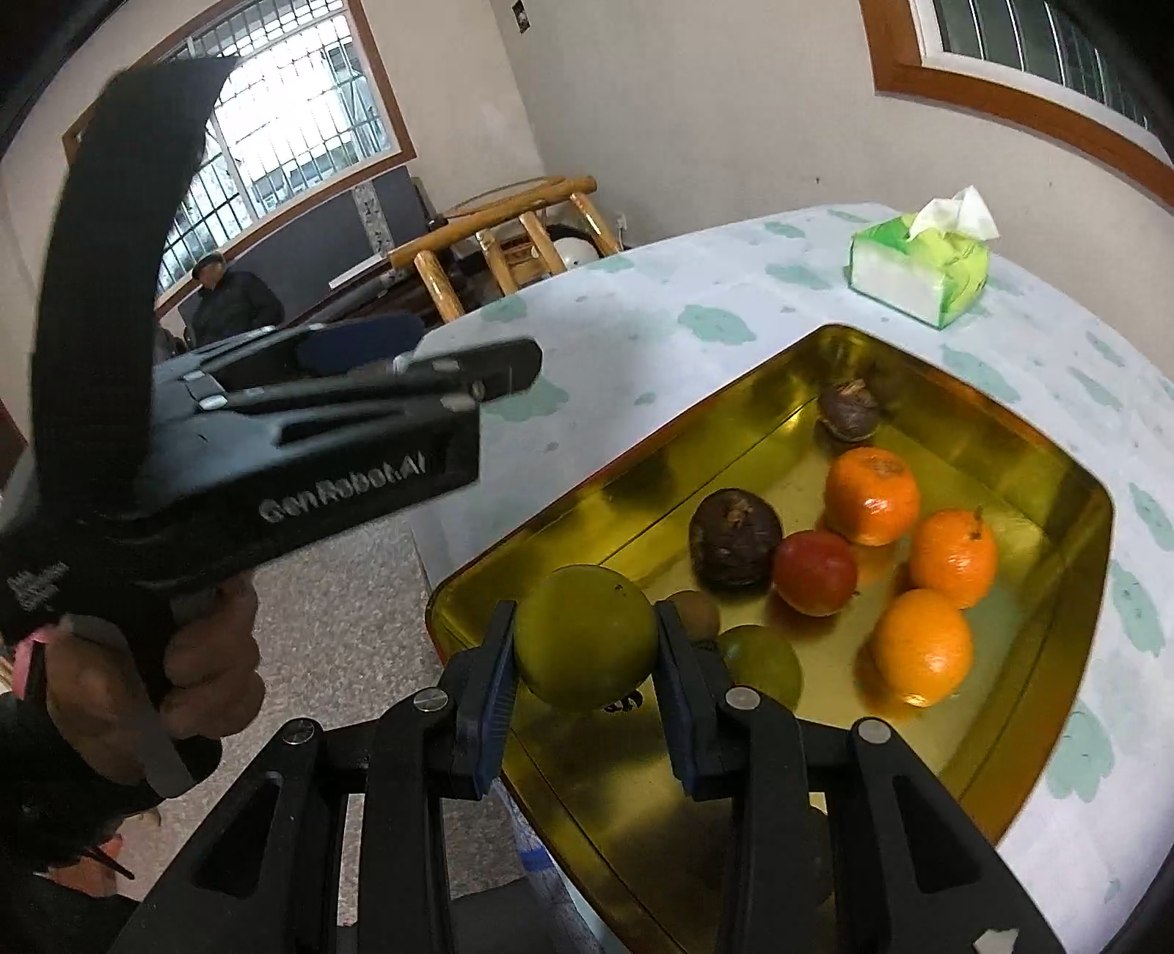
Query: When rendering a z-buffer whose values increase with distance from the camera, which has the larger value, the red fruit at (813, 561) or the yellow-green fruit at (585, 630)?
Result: The red fruit.
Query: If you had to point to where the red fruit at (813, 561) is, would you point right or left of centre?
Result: Right.
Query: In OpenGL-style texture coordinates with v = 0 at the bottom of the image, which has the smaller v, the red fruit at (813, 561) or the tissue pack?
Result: The red fruit.
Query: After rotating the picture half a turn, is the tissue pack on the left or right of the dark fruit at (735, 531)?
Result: Left.
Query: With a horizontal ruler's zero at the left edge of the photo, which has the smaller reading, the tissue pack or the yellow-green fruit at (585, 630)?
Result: The yellow-green fruit.
